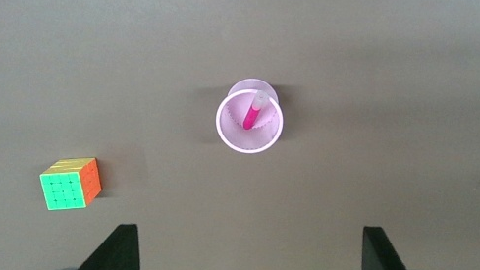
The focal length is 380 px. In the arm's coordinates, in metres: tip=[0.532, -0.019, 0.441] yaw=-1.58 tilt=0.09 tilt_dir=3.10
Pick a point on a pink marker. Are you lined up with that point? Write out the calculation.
Pink marker: pixel (259, 101)
Where the gripper would land: (268, 95)
Offset right in the image ≈ -0.010 m
Offset up in the image ≈ 0.008 m
Image right, in the arm's axes = (cos(yaw), sin(yaw)) = (cos(-1.58), sin(-1.58)) = (-0.009, -1.000)
Image up, in the arm's axes = (-sin(yaw), cos(yaw)) = (1.000, -0.009)
Move = offset right * image right + offset up * image up = -0.010 * (-0.009, -1.000) + 0.008 * (1.000, -0.009) = (0.008, 0.010) m
Goal = tip + move = (0.532, -0.019) + (0.008, 0.010) = (0.540, -0.009) m
Distance to move = sqrt(0.008^2 + 0.010^2) = 0.013 m
Lined up (within 0.02 m)? 0.013 < 0.02, so yes
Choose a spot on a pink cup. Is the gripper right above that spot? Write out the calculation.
Pink cup: pixel (257, 139)
Where the gripper would land: (268, 95)
Offset right in the image ≈ -0.016 m
Offset up in the image ≈ -0.056 m
Image right, in the arm's axes = (cos(yaw), sin(yaw)) = (cos(-1.58), sin(-1.58)) = (-0.009, -1.000)
Image up, in the arm's axes = (-sin(yaw), cos(yaw)) = (1.000, -0.009)
Move = offset right * image right + offset up * image up = -0.016 * (-0.009, -1.000) + (-0.056) * (1.000, -0.009) = (-0.056, 0.017) m
Goal = tip + move = (0.532, -0.019) + (-0.056, 0.017) = (0.476, -0.002) m
Distance to move = sqrt((-0.056)^2 + 0.017^2) = 0.059 m
Lined up (within 0.02 m)? 0.059 >= 0.02, so no
